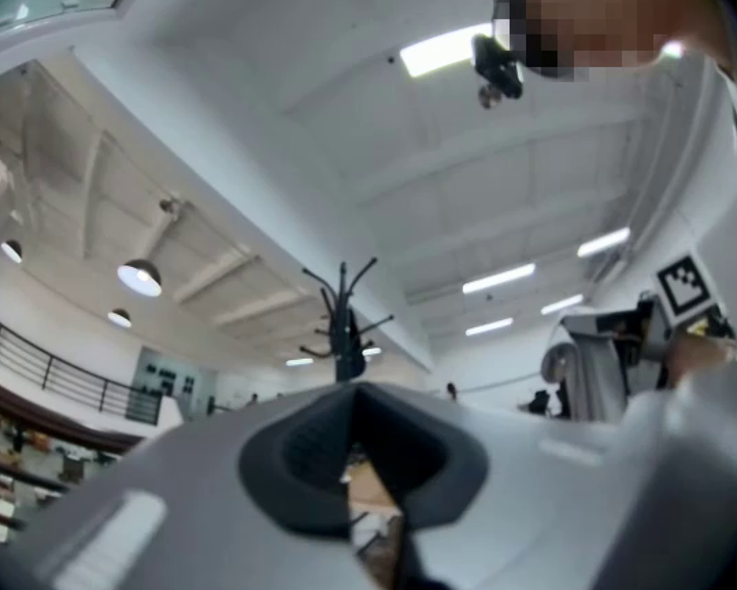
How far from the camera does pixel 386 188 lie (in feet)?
8.443

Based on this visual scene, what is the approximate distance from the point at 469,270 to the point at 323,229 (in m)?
3.404

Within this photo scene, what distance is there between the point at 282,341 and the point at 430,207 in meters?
5.881

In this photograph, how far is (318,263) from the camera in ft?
5.458

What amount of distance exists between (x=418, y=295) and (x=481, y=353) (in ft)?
9.624

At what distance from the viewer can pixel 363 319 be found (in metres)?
2.342

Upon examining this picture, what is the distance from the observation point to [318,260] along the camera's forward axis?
5.494 ft

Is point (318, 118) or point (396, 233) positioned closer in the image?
point (318, 118)

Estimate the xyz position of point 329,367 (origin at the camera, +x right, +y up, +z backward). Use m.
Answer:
(-1.281, -2.447, -6.666)

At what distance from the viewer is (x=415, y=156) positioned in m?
2.213

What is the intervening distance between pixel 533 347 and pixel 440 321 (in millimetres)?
2818

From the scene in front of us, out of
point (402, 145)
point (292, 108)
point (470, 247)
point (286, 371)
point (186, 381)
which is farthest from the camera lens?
point (286, 371)

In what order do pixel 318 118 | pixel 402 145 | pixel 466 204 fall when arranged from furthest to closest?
pixel 466 204 → pixel 402 145 → pixel 318 118

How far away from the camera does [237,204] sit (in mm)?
980

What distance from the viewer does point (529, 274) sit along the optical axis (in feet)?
13.531

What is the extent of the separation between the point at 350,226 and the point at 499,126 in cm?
227.2

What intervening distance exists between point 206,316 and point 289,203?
5879mm

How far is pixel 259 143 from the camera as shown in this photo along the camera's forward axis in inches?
49.63

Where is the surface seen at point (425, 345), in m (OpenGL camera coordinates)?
(1.553, -1.390, -5.530)

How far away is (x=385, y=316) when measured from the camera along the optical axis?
9.748 ft

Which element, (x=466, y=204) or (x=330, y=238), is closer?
(x=330, y=238)

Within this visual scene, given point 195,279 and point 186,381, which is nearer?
point 195,279

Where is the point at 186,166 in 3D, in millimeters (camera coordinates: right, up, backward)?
(-889, 629, -687)
